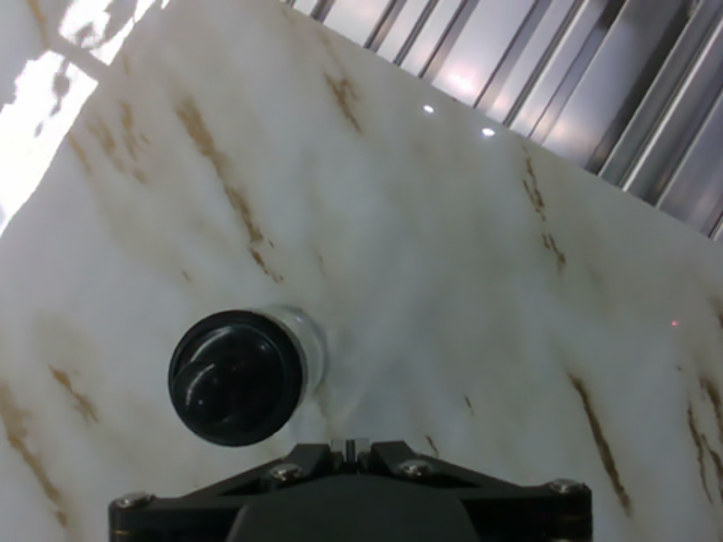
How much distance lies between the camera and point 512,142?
1.409 ft

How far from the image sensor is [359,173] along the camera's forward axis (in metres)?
0.43

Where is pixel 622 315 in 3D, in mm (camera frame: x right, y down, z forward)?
(162, 28, 424)

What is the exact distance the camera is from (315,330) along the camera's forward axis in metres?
0.43

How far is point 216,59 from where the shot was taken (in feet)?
1.44

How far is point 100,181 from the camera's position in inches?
17.27

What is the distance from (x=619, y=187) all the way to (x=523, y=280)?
0.276 ft

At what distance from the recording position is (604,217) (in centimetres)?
42.6

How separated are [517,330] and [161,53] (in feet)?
0.94

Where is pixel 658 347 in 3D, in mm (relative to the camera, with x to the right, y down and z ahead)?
(184, 47, 423)

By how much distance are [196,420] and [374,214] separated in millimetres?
190

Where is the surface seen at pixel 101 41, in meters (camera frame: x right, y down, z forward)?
(-0.168, -0.148, 0.441)

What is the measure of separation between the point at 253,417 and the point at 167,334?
15.3cm

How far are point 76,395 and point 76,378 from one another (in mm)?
10

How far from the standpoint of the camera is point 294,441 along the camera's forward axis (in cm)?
43.1

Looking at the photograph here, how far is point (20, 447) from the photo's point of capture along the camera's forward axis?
43.6 cm

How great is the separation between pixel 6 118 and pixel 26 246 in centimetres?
8.4

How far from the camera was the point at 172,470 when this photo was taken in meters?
0.43
